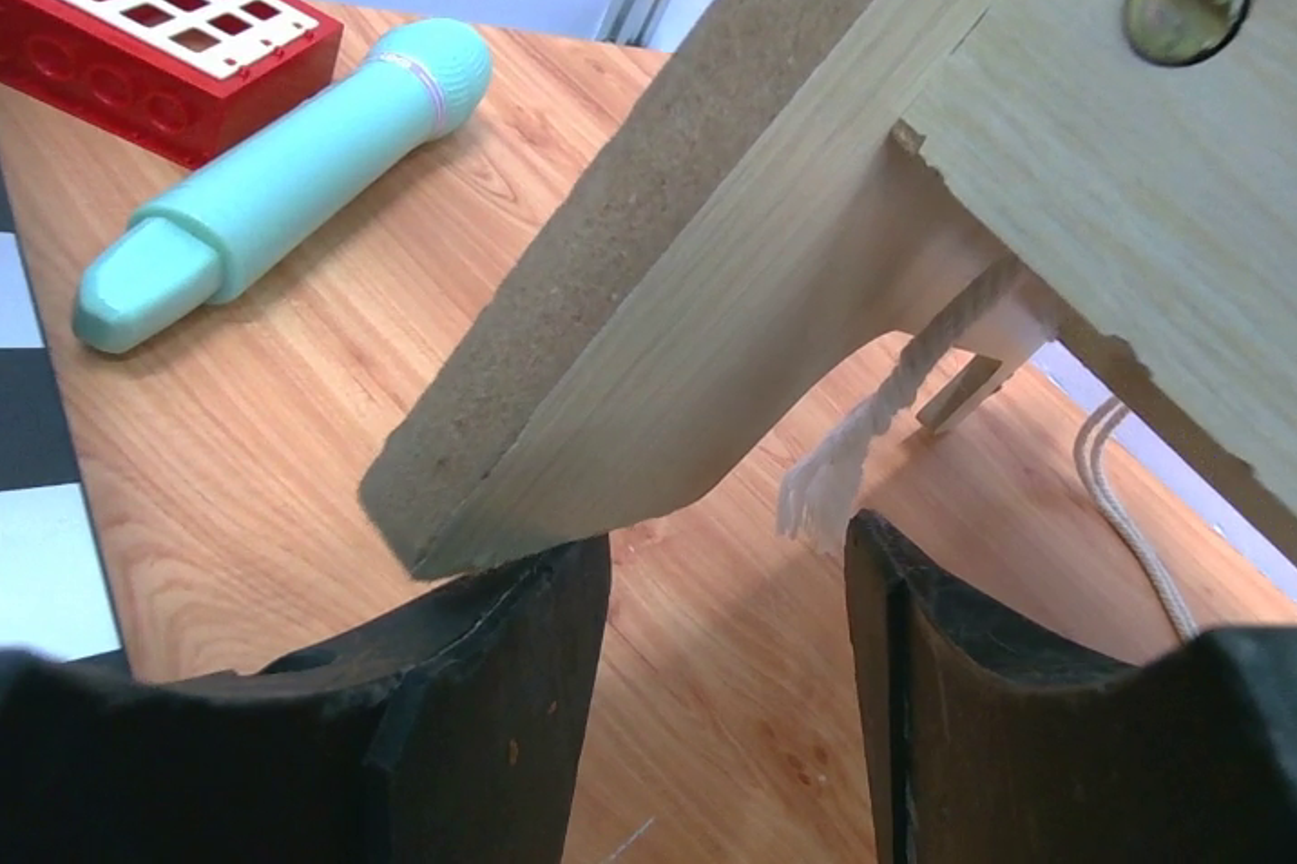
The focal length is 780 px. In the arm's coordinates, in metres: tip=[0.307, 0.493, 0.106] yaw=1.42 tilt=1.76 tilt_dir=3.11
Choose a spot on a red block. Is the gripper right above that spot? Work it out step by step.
Red block: at (174, 67)
Going straight down, the gripper lands at: (725, 518)
Gap right in the picture ≈ -0.181 m
Gap up in the picture ≈ 0.155 m
Picture right, in the arm's axes = (cos(yaw), sin(yaw)) = (cos(1.42), sin(1.42)) = (0.150, 0.989)
Picture up, in the arm's axes = (-sin(yaw), cos(yaw)) = (-0.989, 0.150)
Move = gap right · picture right + gap up · picture up = -0.181 · (0.150, 0.989) + 0.155 · (-0.989, 0.150) = (-0.180, -0.156) m
Target = tip + move = (0.307, 0.493) + (-0.180, -0.156) = (0.127, 0.337) m
Length of the move = √((-0.180)² + (-0.156)²) = 0.238 m
Lined up (within 0.02 m)? 0.238 ≥ 0.02, so no
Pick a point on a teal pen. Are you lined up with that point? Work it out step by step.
Teal pen: at (212, 234)
Going straight down, the gripper lands at: (725, 518)
Gap right in the picture ≈ -0.135 m
Gap up in the picture ≈ 0.091 m
Picture right, in the arm's axes = (cos(yaw), sin(yaw)) = (cos(1.42), sin(1.42)) = (0.150, 0.989)
Picture up, in the arm's axes = (-sin(yaw), cos(yaw)) = (-0.989, 0.150)
Move = gap right · picture right + gap up · picture up = -0.135 · (0.150, 0.989) + 0.091 · (-0.989, 0.150) = (-0.110, -0.120) m
Target = tip + move = (0.307, 0.493) + (-0.110, -0.120) = (0.197, 0.373) m
Length of the move = √((-0.110)² + (-0.120)²) = 0.163 m
Lined up (within 0.02 m)? 0.163 ≥ 0.02, so no
